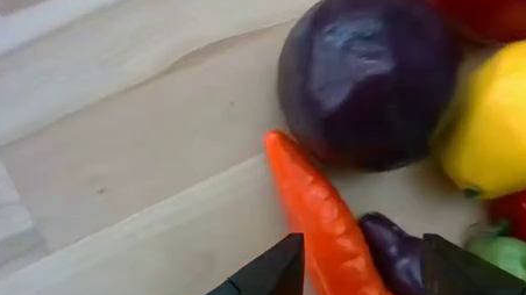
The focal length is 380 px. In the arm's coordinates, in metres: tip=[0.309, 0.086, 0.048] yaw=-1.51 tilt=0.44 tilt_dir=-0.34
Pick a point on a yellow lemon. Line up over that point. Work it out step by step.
Yellow lemon: pixel (519, 114)
Going straight down, the gripper lands at: (328, 241)
Offset right in the picture ≈ 0.067 m
Offset up in the picture ≈ 0.046 m
Picture right, in the arm's axes = (cos(yaw), sin(yaw)) = (cos(-1.51), sin(-1.51)) = (0.061, -0.998)
Picture up, in the arm's axes = (-sin(yaw), cos(yaw)) = (0.998, 0.061)
Move = offset right × picture right + offset up × picture up = 0.067 × (0.061, -0.998) + 0.046 × (0.998, 0.061) = (0.050, -0.064) m
New position = tip + move = (0.309, 0.086) + (0.050, -0.064) = (0.359, 0.022) m
Length of the move = √(0.050² + (-0.064)²) = 0.081 m
Already lined up (within 0.02 m)? 0.081 ≥ 0.02, so no
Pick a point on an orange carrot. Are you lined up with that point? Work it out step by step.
Orange carrot: pixel (336, 251)
Going straight down, the gripper lands at: (328, 241)
Offset right in the picture ≈ 0.003 m
Offset up in the picture ≈ -0.004 m
Picture right, in the arm's axes = (cos(yaw), sin(yaw)) = (cos(-1.51), sin(-1.51)) = (0.061, -0.998)
Picture up, in the arm's axes = (-sin(yaw), cos(yaw)) = (0.998, 0.061)
Move = offset right × picture right + offset up × picture up = 0.003 × (0.061, -0.998) + (-0.004) × (0.998, 0.061) = (-0.004, -0.003) m
New position = tip + move = (0.309, 0.086) + (-0.004, -0.003) = (0.305, 0.083) m
Length of the move = √((-0.004)² + (-0.003)²) = 0.005 m
Lined up (within 0.02 m)? 0.005 < 0.02, so yes
